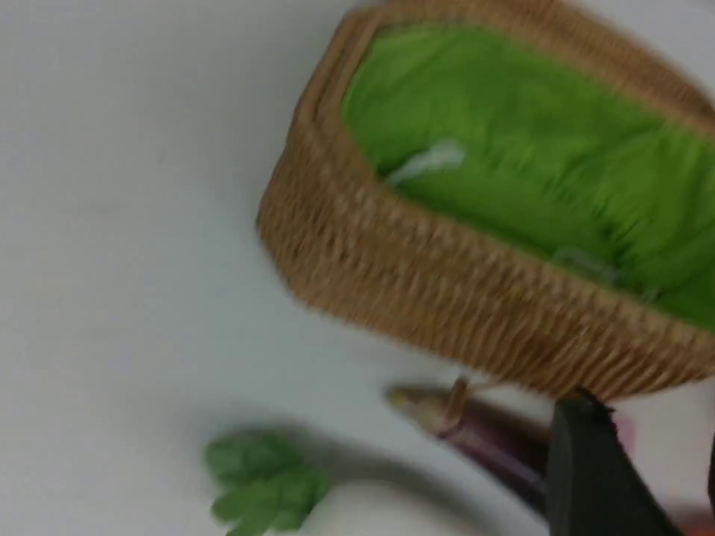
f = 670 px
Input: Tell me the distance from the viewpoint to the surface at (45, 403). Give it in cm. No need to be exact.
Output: ~32 cm.
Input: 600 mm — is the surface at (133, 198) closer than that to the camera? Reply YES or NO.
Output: YES.
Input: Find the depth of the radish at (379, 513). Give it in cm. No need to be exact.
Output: ~35 cm.
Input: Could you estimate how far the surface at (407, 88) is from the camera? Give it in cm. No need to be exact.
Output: ~38 cm.
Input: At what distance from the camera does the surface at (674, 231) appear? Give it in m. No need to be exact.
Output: ~0.41 m.
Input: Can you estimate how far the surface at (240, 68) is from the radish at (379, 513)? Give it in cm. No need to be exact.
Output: ~28 cm.
